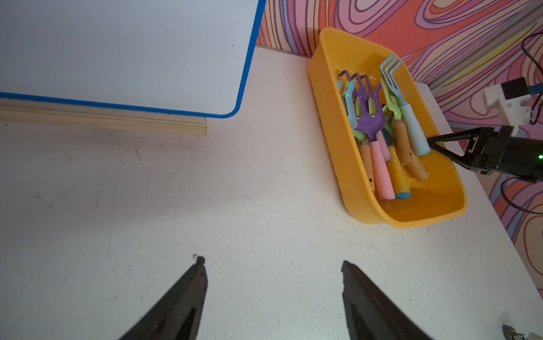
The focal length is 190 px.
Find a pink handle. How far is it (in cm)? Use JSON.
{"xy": [383, 183], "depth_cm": 33.9}
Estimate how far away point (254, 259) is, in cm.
23.0
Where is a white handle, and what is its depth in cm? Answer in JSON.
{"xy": [415, 132], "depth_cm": 39.0}
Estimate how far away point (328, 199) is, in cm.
30.3
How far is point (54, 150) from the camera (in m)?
0.192
